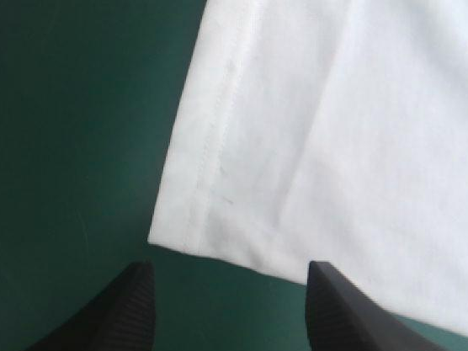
[request] left or right for the cloth at 332,136
[reply] Going by the photo, right.
[request] Would the gripper still be short of the cloth at 332,136 after advancing 4.7 centimetres in the direction it points?
[reply] Yes.
[request] Does the robot need to move its hand up or down, as its camera sees things, to point at the cloth at 332,136?
[reply] Looks like up.
